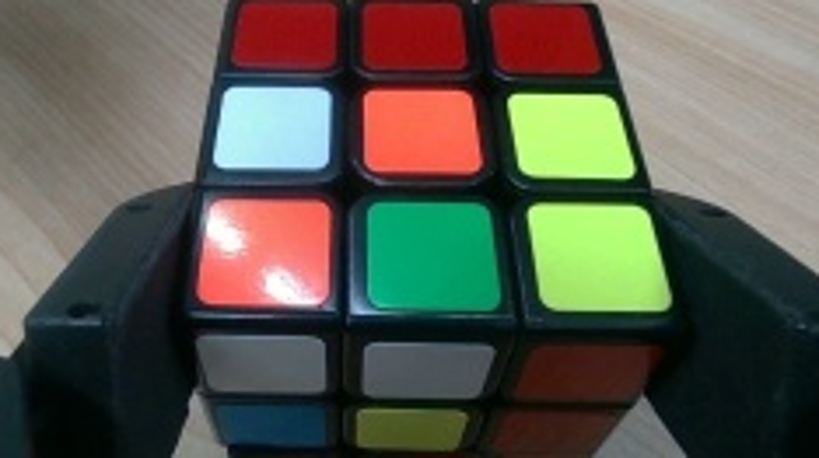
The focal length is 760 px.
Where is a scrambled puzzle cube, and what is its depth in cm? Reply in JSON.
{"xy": [428, 298], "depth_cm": 7.2}
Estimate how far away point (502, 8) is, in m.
0.098
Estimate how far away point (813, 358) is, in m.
0.061
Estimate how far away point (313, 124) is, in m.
0.085
